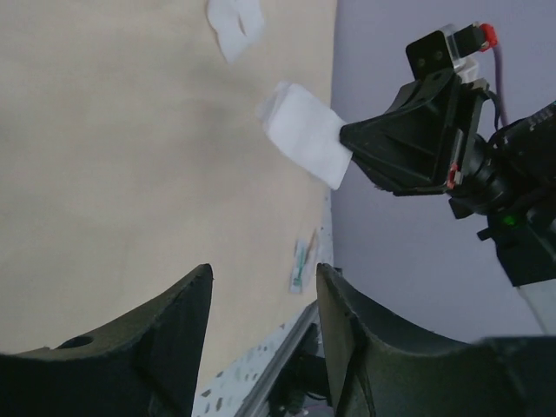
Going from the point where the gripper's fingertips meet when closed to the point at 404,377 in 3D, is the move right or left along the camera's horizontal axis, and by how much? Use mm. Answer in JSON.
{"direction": "right", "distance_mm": 26}

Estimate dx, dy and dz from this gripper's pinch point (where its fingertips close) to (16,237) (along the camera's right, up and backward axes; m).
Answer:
(-0.149, 0.009, -0.049)

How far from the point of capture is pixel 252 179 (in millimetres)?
440

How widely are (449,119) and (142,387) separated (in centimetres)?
27.2

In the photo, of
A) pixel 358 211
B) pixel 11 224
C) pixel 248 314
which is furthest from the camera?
pixel 358 211

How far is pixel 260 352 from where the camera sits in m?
0.505

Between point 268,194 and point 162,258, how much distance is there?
0.207 metres

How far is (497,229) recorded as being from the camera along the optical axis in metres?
0.315

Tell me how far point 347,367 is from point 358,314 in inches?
0.54

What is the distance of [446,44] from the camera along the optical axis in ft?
0.940

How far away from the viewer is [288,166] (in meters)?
0.540

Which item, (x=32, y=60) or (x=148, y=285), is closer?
(x=32, y=60)

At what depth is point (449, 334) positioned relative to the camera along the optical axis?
779mm

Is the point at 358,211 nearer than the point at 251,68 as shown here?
No

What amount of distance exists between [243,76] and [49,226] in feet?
0.896

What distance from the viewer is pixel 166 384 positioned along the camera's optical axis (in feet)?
0.281

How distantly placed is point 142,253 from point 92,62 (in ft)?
0.489

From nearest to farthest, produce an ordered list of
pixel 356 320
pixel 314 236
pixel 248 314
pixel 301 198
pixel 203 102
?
1. pixel 356 320
2. pixel 203 102
3. pixel 248 314
4. pixel 301 198
5. pixel 314 236

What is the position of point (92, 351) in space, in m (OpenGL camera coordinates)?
(-0.035, -0.025, -0.061)

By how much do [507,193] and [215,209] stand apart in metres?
0.286

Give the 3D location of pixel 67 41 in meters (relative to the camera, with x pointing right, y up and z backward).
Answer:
(-0.139, 0.110, -0.216)

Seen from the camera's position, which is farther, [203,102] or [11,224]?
[203,102]

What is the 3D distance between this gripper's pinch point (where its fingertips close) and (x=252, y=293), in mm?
327

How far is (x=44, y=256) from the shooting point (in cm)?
21.3

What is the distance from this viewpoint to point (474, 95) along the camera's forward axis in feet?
0.865

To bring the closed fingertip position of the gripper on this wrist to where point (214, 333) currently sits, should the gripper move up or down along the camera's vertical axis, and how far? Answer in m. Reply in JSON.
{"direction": "down", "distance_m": 0.115}

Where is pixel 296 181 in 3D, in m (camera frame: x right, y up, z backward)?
(0.022, 0.051, -0.570)
